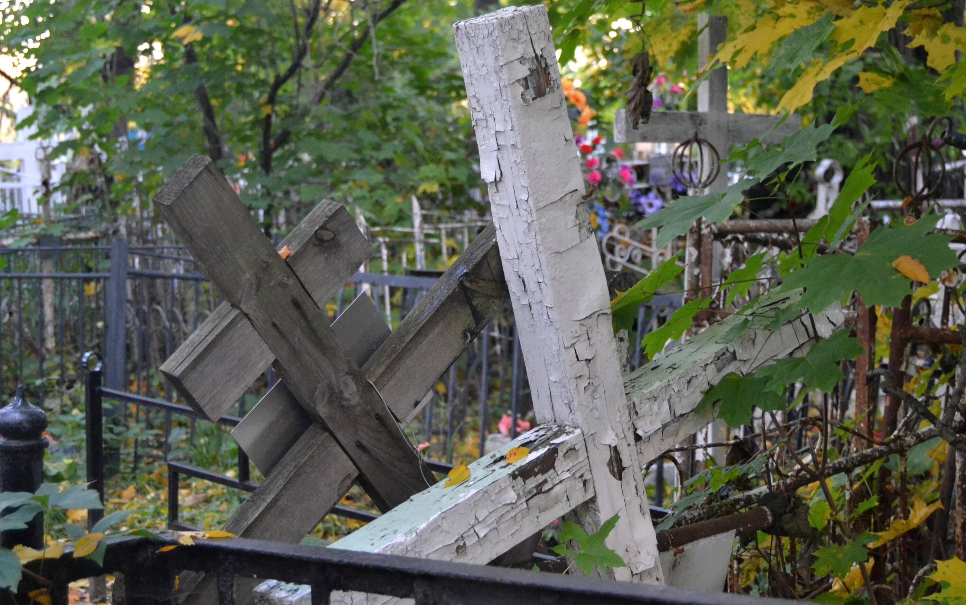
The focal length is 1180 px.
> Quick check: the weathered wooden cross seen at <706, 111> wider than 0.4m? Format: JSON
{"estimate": true}
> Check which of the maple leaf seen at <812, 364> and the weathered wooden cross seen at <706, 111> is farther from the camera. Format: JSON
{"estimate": "weathered wooden cross"}
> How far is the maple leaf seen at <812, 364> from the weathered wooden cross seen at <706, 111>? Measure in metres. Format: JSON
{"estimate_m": 2.19}
